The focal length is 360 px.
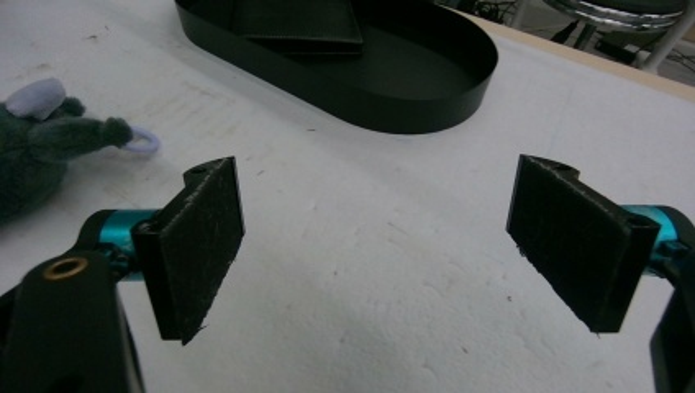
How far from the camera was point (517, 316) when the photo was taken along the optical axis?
17.1cm

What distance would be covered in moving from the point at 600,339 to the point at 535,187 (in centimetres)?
11.9

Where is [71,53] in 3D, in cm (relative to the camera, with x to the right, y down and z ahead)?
(-22.4, -11.6, 28.8)

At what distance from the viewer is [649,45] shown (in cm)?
163.8

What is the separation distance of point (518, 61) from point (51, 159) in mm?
354

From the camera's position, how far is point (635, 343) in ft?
0.546

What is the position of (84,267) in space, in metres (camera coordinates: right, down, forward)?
(-0.047, 0.013, 0.064)

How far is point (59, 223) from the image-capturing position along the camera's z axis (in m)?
0.186

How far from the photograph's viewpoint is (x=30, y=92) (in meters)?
0.170

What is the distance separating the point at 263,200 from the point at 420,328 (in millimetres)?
109

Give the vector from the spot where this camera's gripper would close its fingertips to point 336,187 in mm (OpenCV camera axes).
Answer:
(-15, -12, 102)

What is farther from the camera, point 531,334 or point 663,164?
point 663,164

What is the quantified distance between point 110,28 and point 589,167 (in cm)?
40.6

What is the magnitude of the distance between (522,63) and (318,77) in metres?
0.202

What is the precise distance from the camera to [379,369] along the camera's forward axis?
152 millimetres

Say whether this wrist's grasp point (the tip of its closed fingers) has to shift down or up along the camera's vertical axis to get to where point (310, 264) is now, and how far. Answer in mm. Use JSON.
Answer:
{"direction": "down", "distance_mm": 28}

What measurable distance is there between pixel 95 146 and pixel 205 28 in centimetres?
15.3

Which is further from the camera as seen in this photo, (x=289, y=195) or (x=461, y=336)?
(x=289, y=195)

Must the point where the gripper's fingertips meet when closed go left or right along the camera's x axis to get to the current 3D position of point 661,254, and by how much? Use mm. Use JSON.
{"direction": "right", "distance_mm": 59}

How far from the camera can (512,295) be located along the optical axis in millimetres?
177

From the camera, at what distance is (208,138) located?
0.770ft

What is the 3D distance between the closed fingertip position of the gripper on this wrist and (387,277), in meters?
0.076

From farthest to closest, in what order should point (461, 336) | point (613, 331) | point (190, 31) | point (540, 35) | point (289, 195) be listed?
1. point (540, 35)
2. point (190, 31)
3. point (289, 195)
4. point (461, 336)
5. point (613, 331)

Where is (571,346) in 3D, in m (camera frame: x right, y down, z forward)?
(0.104, 0.070, 0.163)

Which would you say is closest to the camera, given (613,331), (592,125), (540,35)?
(613,331)

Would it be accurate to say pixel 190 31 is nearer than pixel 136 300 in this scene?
No

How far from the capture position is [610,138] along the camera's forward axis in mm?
263
